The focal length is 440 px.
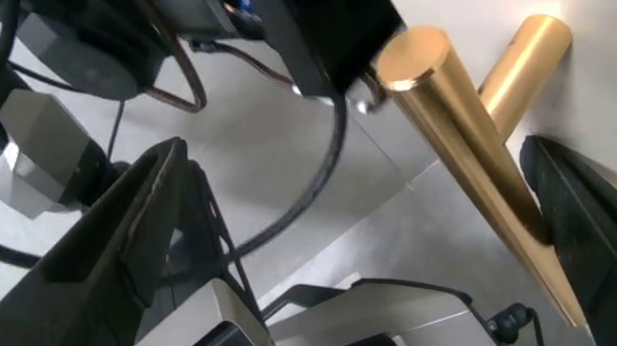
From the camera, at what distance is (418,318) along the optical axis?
1.734ft

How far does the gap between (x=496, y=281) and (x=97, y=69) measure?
667 mm

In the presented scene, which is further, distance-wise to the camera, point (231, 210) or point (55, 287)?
point (231, 210)

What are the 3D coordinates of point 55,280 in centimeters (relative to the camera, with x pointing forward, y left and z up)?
(8.7, 5.0, -2.1)

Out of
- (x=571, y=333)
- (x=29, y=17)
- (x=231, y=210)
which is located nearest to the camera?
(x=29, y=17)

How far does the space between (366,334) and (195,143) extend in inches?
15.49

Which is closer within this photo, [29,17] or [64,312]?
[64,312]

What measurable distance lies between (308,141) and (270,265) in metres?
0.363

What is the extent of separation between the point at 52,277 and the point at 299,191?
0.753 meters

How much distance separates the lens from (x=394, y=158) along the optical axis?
0.844 metres

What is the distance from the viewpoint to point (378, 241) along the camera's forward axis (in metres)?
0.893

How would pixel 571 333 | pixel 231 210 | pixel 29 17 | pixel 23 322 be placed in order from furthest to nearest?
1. pixel 231 210
2. pixel 571 333
3. pixel 29 17
4. pixel 23 322

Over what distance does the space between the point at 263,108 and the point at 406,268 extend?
16.12 inches

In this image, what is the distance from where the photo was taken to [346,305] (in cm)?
56.9

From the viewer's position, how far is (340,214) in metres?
0.919

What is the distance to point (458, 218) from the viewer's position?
799 millimetres

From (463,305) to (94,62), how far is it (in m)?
0.465

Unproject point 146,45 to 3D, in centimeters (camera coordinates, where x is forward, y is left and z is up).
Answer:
(28.9, 10.7, 8.5)

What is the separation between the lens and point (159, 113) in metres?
0.658

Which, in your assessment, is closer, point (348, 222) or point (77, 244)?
point (77, 244)

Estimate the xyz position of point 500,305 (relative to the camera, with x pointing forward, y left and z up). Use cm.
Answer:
(69.3, -31.3, -21.5)

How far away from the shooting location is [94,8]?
0.276 metres

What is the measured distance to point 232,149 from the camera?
731 mm
